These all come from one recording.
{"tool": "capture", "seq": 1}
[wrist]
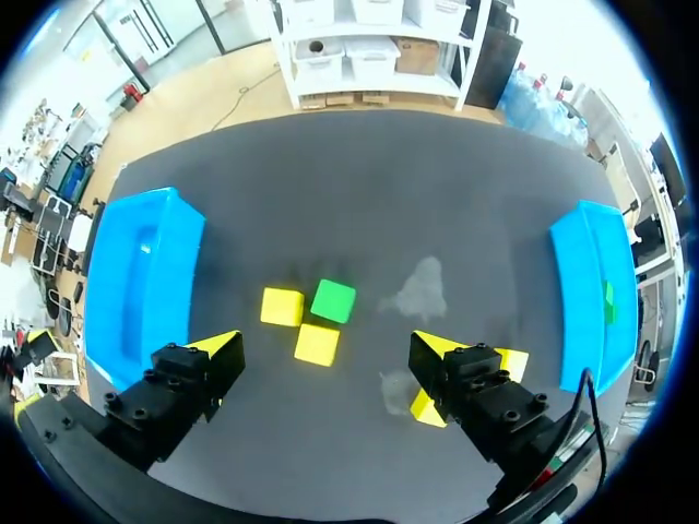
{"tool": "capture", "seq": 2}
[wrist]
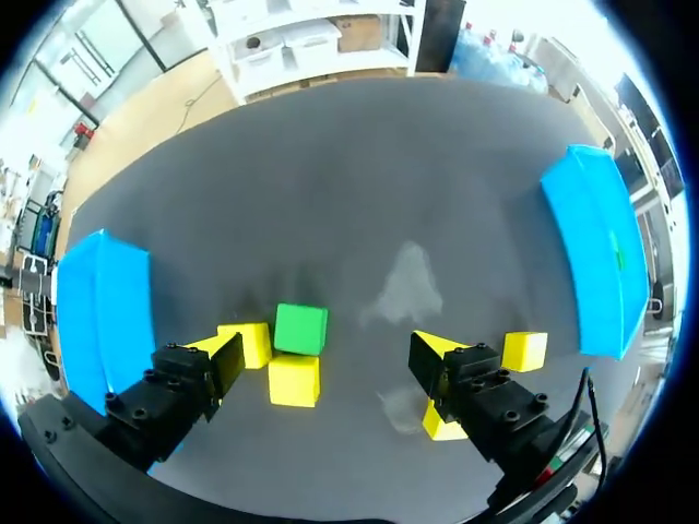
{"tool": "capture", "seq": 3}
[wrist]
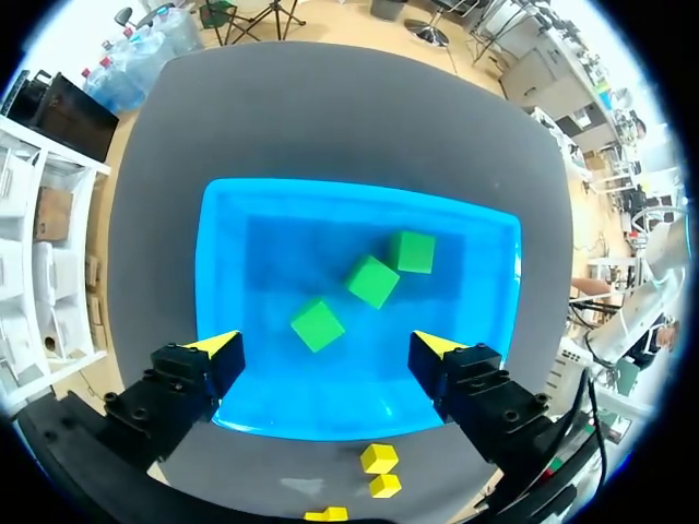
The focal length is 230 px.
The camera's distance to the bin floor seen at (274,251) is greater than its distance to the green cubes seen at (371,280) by 0.025 m.
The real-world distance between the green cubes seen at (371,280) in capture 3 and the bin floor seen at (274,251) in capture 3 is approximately 0.084 m.
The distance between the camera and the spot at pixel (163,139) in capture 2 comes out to 1.181 m.
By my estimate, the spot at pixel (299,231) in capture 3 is 0.192 m from the camera.
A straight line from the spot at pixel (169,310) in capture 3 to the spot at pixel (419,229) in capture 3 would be 0.257 m long.
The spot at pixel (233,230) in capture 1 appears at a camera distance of 0.244 m.
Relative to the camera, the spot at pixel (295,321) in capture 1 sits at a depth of 0.184 m.
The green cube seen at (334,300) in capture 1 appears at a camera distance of 0.183 m.
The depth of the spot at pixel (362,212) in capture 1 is 0.233 m.
